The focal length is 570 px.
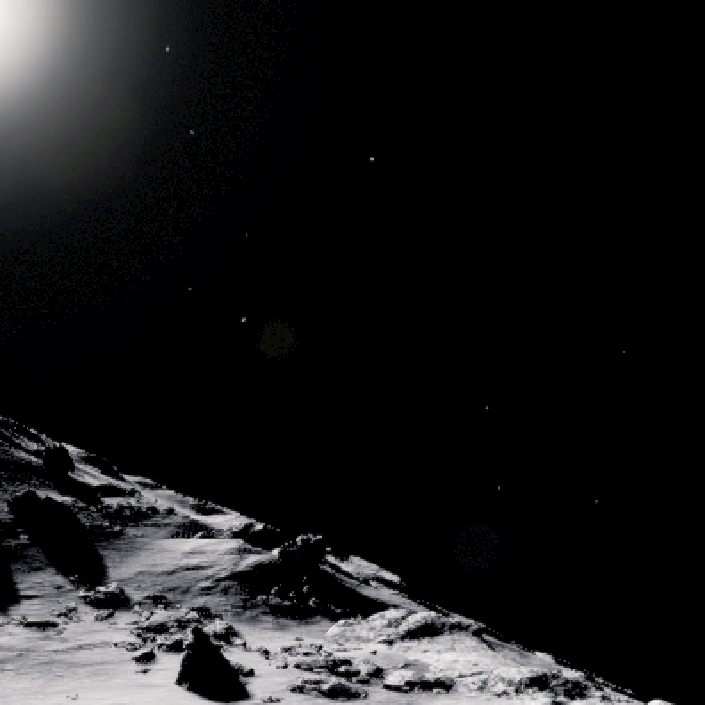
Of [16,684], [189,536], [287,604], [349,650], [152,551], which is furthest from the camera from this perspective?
[189,536]

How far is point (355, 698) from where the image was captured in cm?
2125

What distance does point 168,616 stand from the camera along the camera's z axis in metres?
31.8

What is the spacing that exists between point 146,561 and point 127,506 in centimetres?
1469

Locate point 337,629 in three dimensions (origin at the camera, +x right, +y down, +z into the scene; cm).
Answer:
(-97, 1810, 3414)

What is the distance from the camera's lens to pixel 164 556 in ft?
143

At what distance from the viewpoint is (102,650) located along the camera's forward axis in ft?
89.2

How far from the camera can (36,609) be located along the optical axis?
32199mm

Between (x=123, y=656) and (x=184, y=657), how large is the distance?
6258 millimetres

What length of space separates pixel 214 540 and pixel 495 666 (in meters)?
28.4

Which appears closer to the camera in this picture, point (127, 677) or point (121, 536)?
point (127, 677)

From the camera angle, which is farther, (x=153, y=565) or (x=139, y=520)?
(x=139, y=520)

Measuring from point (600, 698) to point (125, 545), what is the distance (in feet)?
122

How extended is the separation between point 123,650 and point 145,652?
194 cm

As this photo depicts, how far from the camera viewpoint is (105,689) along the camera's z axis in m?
21.8

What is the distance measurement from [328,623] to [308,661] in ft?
35.1

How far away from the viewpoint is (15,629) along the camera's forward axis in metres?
28.9

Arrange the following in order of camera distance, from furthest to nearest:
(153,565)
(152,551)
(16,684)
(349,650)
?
(152,551)
(153,565)
(349,650)
(16,684)

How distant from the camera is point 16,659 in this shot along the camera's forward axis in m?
25.0

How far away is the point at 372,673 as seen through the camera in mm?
24636

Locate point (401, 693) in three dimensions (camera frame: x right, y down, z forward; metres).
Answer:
(2.10, 14.88, 22.47)

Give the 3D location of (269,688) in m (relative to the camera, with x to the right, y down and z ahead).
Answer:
(-3.49, 14.35, 22.13)
